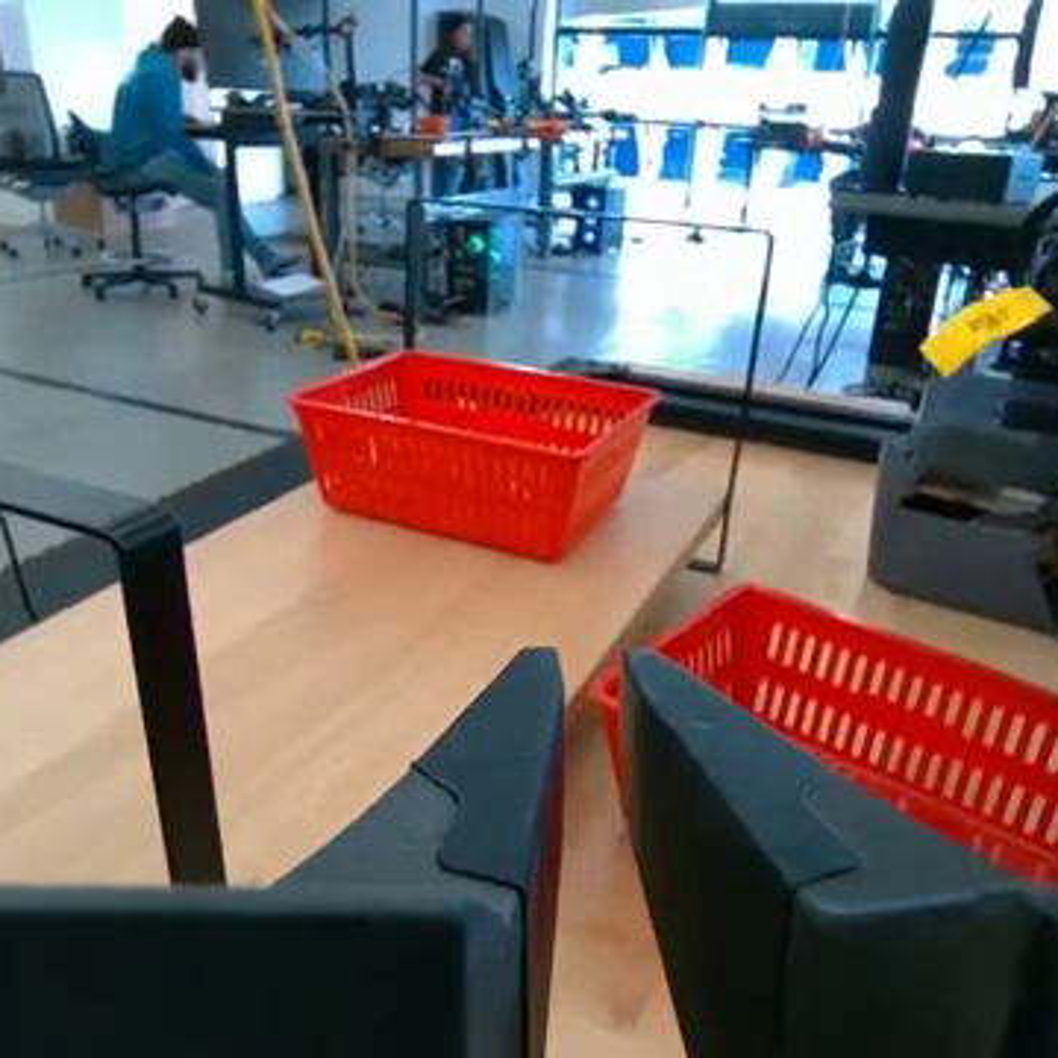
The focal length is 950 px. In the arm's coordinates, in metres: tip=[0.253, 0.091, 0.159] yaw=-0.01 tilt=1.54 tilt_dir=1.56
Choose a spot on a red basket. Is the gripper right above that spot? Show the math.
Red basket: at (474, 451)
Going straight down, the gripper lands: below the picture
Gap right in the picture: about -0.021 m
Gap up in the picture: about 0.308 m
Picture right, in the arm's axes = (cos(yaw), sin(yaw)) = (cos(-0.01), sin(-0.01)) = (1.000, -0.010)
Picture up, in the arm's axes = (-sin(yaw), cos(yaw)) = (0.010, 1.000)
Move = gap right * picture right + gap up * picture up = -0.021 * (1.000, -0.010) + 0.308 * (0.010, 1.000) = (-0.018, 0.308) m
Target = tip + move = (0.253, 0.091) + (-0.018, 0.308) = (0.235, 0.399) m
Length of the move = sqrt((-0.018)^2 + 0.308^2) = 0.309 m
Lined up (within 0.02 m)? 0.309 >= 0.02, so no
